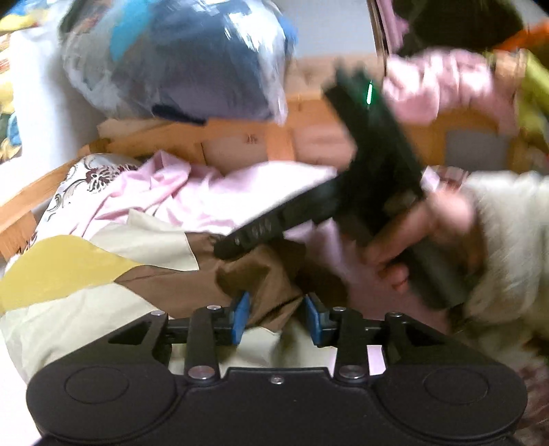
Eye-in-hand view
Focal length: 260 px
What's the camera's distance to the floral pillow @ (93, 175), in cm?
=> 40.8 centimetres
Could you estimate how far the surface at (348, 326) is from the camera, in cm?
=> 8.8 centimetres
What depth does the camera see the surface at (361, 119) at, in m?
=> 0.128 metres
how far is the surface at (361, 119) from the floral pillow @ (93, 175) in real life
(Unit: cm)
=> 50.4 centimetres
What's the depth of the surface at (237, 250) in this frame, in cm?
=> 18.4 centimetres
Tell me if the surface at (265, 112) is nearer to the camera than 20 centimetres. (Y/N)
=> N
